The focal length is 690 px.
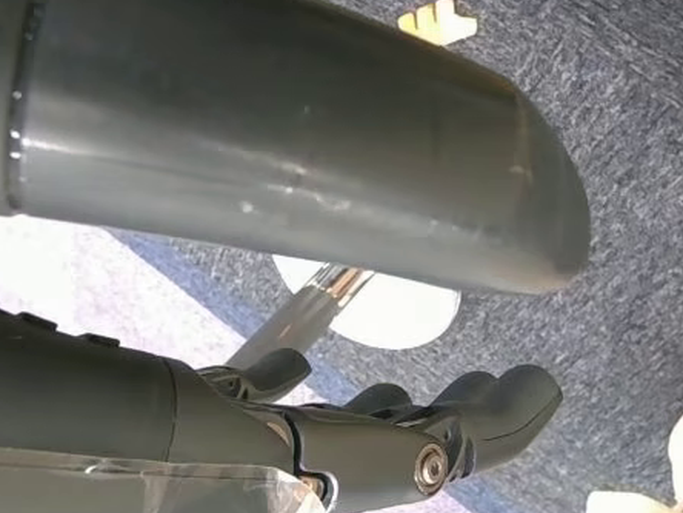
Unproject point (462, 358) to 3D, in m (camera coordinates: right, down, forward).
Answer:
(0.197, 0.164, 1.118)

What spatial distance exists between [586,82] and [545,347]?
1.394 feet

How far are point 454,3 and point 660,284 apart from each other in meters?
0.414

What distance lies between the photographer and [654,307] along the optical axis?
84.2 cm

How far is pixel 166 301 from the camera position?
1.595m

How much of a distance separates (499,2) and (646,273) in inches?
14.52

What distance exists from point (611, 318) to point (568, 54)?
36.4 cm

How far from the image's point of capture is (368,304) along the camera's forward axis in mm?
1130

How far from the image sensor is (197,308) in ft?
5.036

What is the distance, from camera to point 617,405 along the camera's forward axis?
98.4cm

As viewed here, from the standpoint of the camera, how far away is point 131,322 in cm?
176.5

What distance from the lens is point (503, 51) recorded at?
0.750 metres

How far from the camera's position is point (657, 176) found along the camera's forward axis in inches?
28.84

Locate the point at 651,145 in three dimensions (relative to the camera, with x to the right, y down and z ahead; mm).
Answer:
(333, -119, 716)

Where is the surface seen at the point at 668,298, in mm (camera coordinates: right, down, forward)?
(399, 51, 822)

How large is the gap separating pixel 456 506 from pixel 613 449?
46.8 centimetres

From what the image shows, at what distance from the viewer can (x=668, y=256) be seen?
0.786 meters
